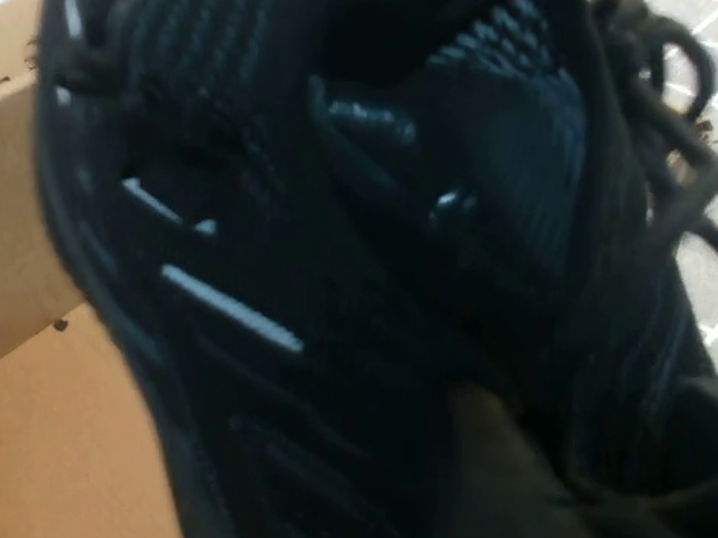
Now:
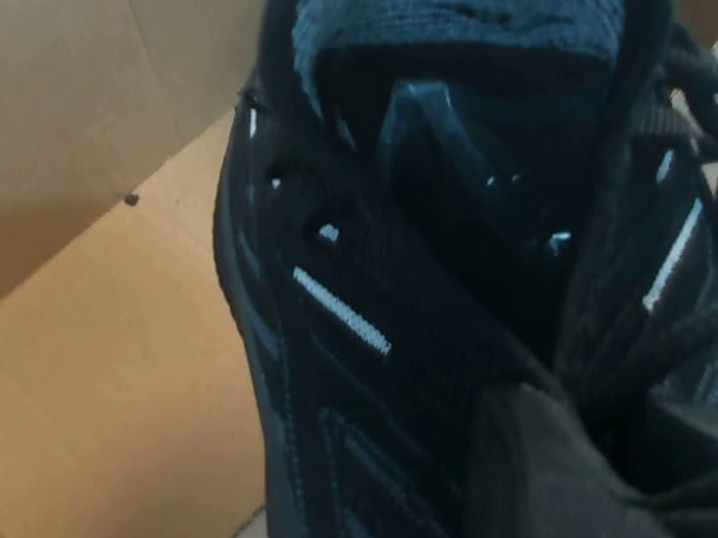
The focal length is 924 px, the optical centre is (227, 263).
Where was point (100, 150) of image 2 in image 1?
[33, 276]
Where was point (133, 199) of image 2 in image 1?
[62, 324]
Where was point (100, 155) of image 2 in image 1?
[32, 280]
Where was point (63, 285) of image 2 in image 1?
out of view
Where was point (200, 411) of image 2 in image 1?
out of view
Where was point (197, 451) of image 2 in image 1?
out of view
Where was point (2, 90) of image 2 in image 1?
out of view
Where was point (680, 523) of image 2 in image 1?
on the gripper
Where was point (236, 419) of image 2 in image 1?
out of view
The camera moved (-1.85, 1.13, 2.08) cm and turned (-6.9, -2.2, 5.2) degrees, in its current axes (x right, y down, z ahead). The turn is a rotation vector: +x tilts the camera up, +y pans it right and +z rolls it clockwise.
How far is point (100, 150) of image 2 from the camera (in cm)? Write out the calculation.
Match in image 1: (33, 276)
Lens distortion: small
Corrected for the turn = (33, 276) rotated by (6.9, 2.2, -5.2) degrees = (66, 181)
Disparity in x = 66 - 100 = -34 px
Pixels from centre = 66 - 227 = -161 px
Depth = (focal length * move right - pixels from centre * move ahead) / disparity = (924 * (-1.85) - (-161) * 2.08) / (-34) = (-1709.4 - (-334.88)) / (-34) = -1374.52 / (-34) = 40.4 cm
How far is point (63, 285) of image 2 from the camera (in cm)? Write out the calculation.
Match in image 1: out of view, so can't triangulate
Depth ≈ 41.1 cm
